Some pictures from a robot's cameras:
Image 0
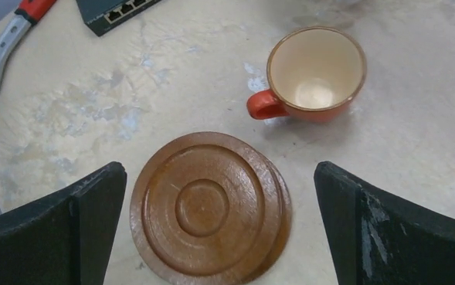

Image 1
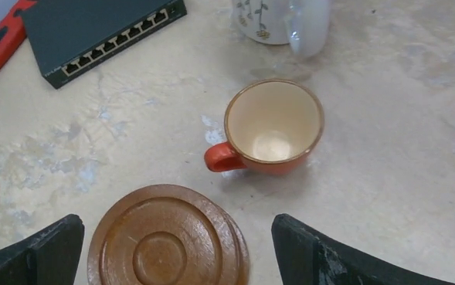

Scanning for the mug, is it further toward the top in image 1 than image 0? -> no
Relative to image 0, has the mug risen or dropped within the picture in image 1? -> dropped
